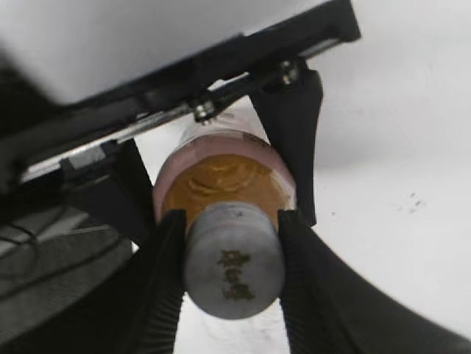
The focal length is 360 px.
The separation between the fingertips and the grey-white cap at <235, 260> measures 0.8in.
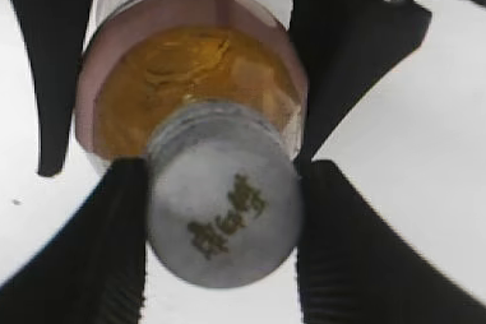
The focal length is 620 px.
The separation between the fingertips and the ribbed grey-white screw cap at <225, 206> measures 0.5in.
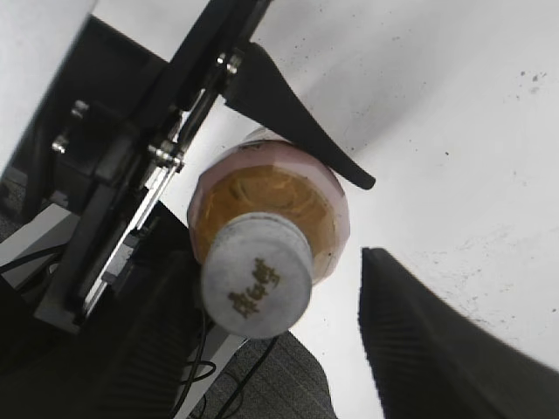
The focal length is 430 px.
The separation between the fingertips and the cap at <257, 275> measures 0.5in.
